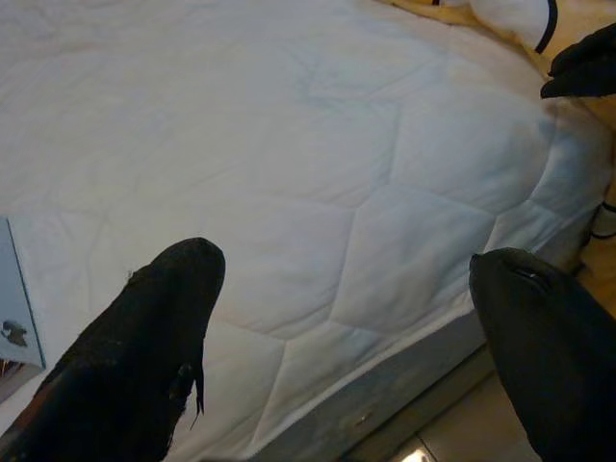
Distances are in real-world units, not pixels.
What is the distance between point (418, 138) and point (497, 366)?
0.833 feet

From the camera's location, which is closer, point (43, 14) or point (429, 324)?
point (429, 324)

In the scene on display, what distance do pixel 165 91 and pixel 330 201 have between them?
26.6 centimetres

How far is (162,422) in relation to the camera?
0.229 ft

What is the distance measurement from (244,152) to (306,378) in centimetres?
19.8

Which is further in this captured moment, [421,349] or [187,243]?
[421,349]

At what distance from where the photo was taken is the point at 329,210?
30.2 centimetres

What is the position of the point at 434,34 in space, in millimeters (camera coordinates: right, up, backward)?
(114, 180, -357)

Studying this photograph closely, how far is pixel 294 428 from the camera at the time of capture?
1.003 ft

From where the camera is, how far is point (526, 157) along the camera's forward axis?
0.304 m

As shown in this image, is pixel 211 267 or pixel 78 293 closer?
pixel 211 267

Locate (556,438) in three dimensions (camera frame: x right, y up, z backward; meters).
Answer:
(0.041, -0.034, -0.065)

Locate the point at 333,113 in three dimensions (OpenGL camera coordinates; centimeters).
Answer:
(2.1, 10.3, -34.4)

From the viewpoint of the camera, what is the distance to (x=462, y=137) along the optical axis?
30.5cm

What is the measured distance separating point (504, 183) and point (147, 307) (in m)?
0.299

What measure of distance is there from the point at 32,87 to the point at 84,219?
338mm

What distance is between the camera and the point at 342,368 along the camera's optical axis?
0.984ft

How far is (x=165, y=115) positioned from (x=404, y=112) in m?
0.253

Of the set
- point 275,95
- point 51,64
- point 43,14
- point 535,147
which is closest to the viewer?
point 535,147

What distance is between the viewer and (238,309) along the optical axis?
287 mm

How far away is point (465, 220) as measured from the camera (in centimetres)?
29.8

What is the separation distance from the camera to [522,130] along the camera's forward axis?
0.999ft

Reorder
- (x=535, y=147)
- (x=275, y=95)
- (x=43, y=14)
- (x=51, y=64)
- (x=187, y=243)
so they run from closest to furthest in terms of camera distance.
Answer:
(x=187, y=243) → (x=535, y=147) → (x=275, y=95) → (x=51, y=64) → (x=43, y=14)
